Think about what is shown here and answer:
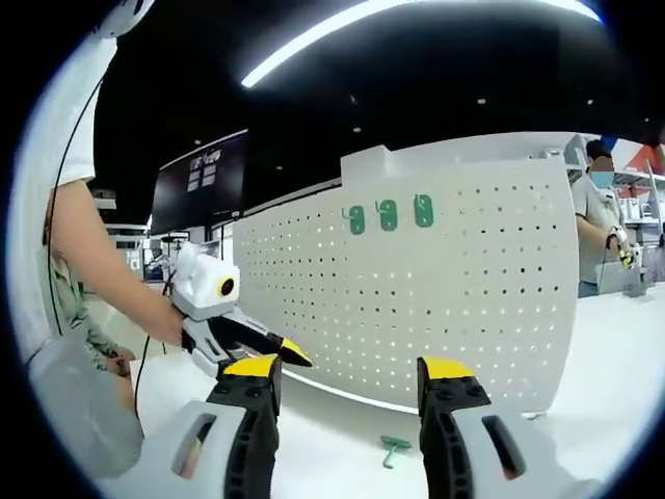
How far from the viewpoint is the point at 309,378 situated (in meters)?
0.400

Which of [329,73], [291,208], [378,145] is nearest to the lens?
[291,208]

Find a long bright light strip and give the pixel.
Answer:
(341, 20)

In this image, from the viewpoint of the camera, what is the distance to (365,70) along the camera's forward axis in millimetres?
1654

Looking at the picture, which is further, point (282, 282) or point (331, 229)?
point (282, 282)

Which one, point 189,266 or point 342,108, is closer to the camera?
point 189,266

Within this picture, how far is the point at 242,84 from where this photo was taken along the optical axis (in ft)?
4.480

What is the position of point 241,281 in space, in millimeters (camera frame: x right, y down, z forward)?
(-268, 69, 529)

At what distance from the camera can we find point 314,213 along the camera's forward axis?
15.05 inches

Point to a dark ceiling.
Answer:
(436, 73)

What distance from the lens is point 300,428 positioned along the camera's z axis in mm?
252

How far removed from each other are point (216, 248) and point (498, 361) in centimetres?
91.0

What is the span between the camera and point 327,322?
0.369 metres

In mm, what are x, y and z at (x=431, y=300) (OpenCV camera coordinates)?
(117, 61, 273)

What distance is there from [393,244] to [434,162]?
2.761 metres

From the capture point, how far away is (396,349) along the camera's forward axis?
300 mm

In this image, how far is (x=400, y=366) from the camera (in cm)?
29.5

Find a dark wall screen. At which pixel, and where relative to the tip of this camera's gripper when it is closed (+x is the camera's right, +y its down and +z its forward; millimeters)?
(197, 182), offset (-601, -348, 582)

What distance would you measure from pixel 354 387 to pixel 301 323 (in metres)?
0.157

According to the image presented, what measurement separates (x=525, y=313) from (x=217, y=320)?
15.10 inches
